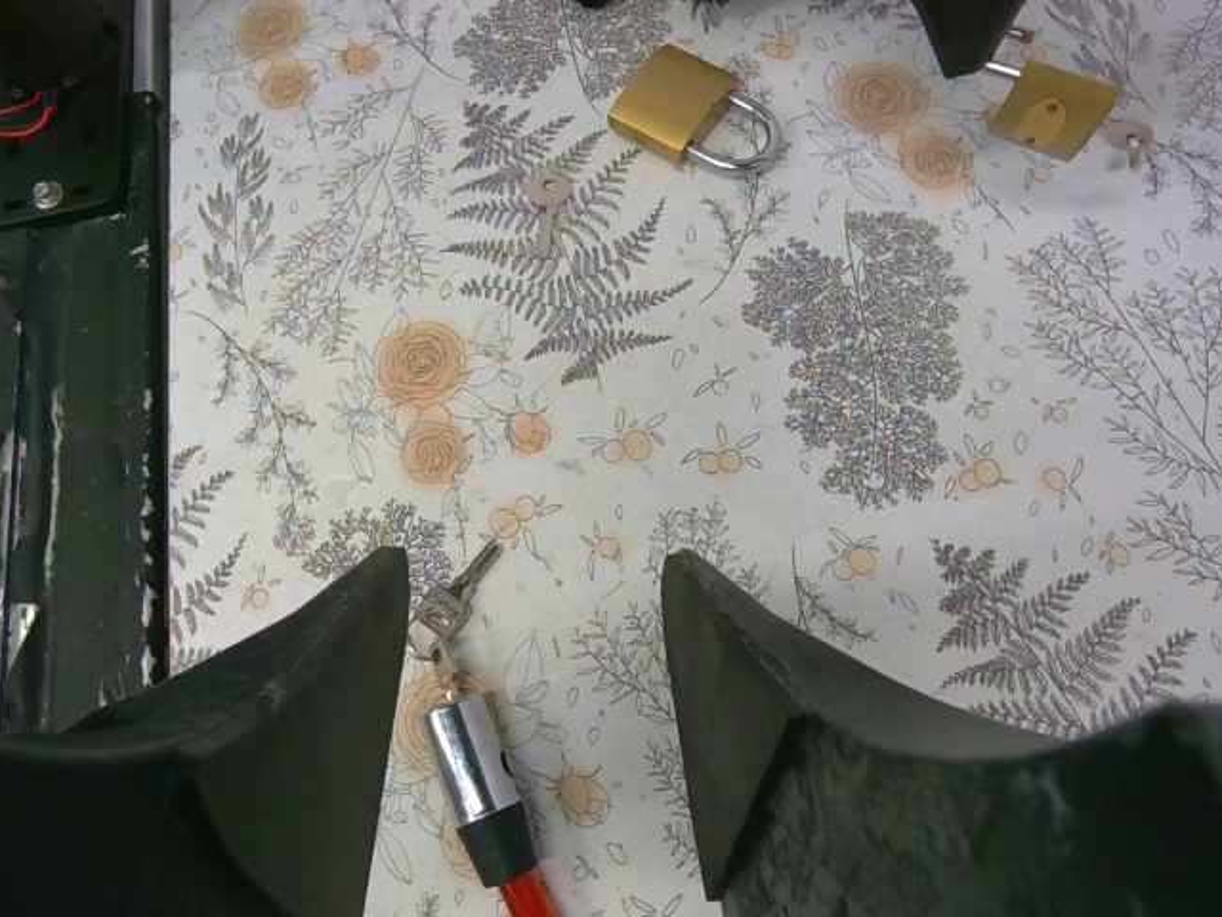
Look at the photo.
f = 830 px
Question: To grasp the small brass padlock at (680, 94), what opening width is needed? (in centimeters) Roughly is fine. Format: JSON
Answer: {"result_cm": 5}

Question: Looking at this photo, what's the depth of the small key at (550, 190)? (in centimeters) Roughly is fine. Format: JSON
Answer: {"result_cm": 37}

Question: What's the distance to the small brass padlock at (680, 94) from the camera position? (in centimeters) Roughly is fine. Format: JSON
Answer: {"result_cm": 36}

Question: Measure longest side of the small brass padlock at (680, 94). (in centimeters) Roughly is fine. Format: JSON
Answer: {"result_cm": 7}

